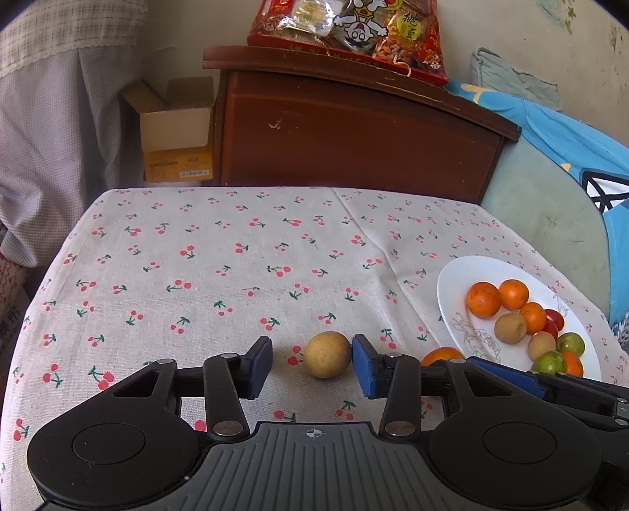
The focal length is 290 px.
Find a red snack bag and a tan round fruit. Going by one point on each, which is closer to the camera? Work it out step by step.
Red snack bag: at (349, 31), depth: about 39.3 cm
Tan round fruit: at (327, 355), depth: about 15.1 cm
Comparison: 15.1 < 39.3
Closer: tan round fruit
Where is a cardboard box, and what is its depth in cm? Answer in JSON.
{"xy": [177, 133], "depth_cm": 39.7}
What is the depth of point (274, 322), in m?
0.19
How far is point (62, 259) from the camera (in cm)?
18.1
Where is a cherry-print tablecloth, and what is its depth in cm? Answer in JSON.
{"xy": [235, 267], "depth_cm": 22.0}
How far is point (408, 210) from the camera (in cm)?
36.1
